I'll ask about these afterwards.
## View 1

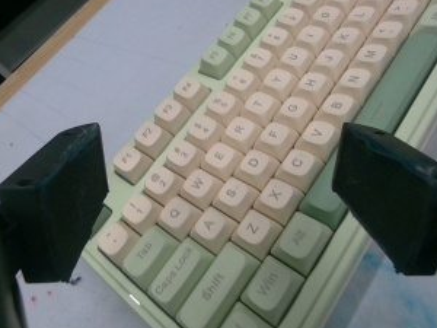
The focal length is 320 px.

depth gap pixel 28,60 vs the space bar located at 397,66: 25.8 cm
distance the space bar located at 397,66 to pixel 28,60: 44.7 cm
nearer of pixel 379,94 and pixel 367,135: pixel 367,135
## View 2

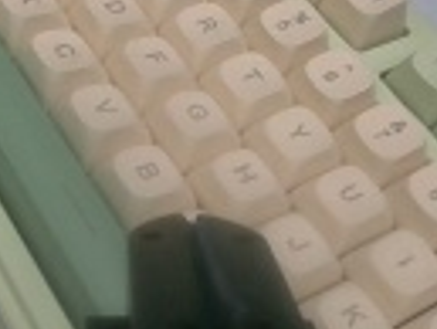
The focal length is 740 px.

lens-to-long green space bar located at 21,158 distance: 15.0 cm
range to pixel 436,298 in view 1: 13.2 cm
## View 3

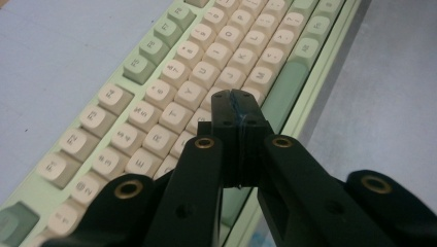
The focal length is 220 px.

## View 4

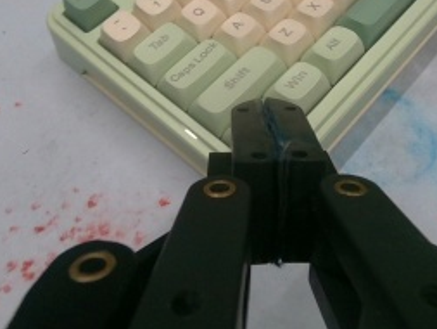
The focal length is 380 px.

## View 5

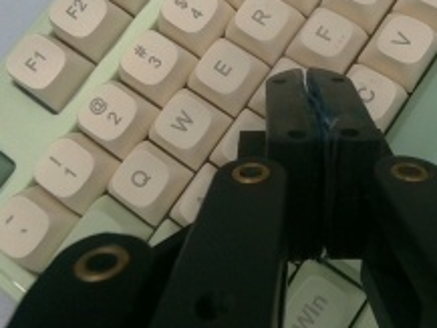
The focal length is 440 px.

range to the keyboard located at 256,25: 12.2 cm
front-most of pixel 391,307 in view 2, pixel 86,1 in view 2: pixel 391,307 in view 2
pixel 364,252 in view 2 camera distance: 15.7 cm
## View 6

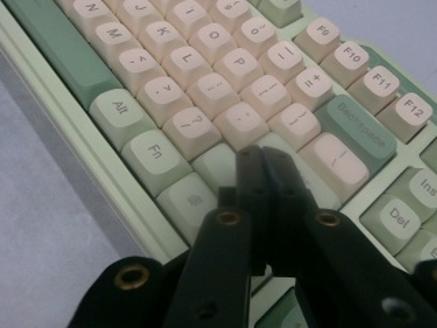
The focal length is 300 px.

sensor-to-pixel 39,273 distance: 11.2 cm
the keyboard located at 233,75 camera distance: 13.1 cm
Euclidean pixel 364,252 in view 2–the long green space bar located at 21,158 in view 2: 7.4 cm
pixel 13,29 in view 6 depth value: 13.6 cm
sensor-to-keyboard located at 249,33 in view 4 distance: 15.5 cm
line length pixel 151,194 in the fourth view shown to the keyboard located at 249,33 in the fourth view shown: 8.0 cm
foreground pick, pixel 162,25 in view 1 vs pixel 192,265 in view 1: pixel 192,265 in view 1
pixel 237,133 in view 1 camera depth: 17.1 cm
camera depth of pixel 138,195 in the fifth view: 12.1 cm
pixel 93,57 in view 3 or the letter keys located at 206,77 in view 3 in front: the letter keys located at 206,77 in view 3
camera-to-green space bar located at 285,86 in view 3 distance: 14.9 cm
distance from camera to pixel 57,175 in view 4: 17.6 cm
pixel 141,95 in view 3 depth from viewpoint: 16.0 cm
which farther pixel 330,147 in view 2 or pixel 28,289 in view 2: pixel 330,147 in view 2
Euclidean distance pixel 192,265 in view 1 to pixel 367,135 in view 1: 9.0 cm
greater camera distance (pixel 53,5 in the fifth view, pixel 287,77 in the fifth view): pixel 53,5 in the fifth view
